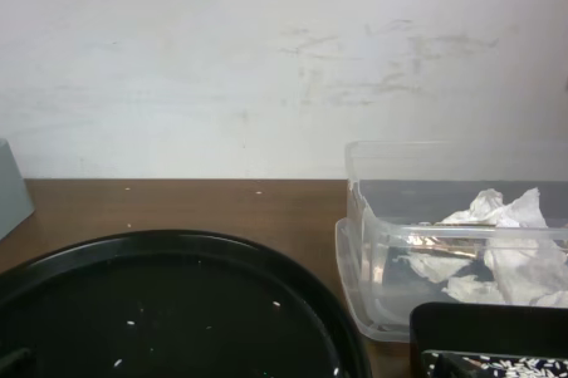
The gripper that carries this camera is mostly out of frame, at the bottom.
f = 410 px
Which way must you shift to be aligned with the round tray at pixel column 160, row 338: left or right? Left.
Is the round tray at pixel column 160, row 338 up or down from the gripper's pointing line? Down.
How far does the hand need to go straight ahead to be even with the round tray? 19.6 cm.
